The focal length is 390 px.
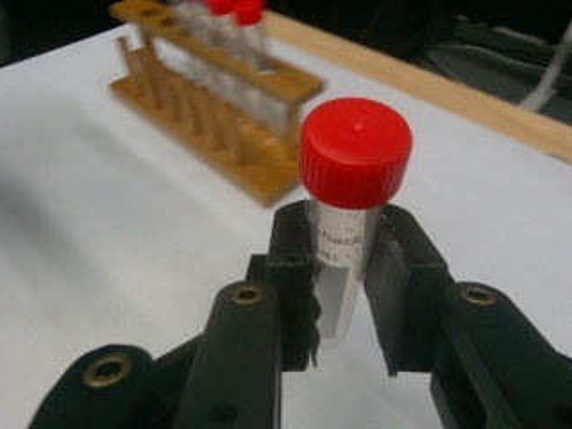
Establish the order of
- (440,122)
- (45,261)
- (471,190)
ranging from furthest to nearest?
(440,122), (471,190), (45,261)

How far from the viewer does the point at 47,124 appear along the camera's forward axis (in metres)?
0.394

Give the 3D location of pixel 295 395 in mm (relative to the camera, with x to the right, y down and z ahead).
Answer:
(6, 102, 218)

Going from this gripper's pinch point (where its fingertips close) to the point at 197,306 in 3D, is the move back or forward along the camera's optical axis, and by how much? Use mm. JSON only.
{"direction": "forward", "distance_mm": 145}

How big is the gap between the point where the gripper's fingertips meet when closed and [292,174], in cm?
20.9

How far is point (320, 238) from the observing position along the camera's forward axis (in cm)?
7.8

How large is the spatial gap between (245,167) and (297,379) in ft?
0.566

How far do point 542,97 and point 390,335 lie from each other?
1.742m

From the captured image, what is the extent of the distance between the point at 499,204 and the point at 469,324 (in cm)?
28.9

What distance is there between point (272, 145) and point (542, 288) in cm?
23.4

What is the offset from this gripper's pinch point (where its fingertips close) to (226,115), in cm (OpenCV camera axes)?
(-5.7, -8.0, 17.6)

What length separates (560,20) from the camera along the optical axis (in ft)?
5.610

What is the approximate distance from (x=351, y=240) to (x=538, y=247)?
0.273 metres

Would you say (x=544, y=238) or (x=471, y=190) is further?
(x=471, y=190)

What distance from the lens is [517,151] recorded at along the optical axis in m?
0.355

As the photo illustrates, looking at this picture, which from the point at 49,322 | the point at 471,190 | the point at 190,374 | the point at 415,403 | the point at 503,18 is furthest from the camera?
the point at 503,18

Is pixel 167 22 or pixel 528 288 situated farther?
pixel 167 22

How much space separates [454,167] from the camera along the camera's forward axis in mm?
342

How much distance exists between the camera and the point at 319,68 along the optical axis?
1.510 ft

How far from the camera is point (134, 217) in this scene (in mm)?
310

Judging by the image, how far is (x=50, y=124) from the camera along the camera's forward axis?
394mm

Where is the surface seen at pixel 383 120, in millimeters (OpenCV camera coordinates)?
(16, -16, 64)

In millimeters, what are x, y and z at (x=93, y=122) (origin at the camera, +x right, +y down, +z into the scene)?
(-192, -92, 395)

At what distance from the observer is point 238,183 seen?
321 millimetres

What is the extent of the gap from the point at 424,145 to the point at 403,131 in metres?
0.324

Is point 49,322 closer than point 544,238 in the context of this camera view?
Yes

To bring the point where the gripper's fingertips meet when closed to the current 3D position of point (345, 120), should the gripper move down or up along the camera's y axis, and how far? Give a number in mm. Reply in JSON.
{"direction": "up", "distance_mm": 22}
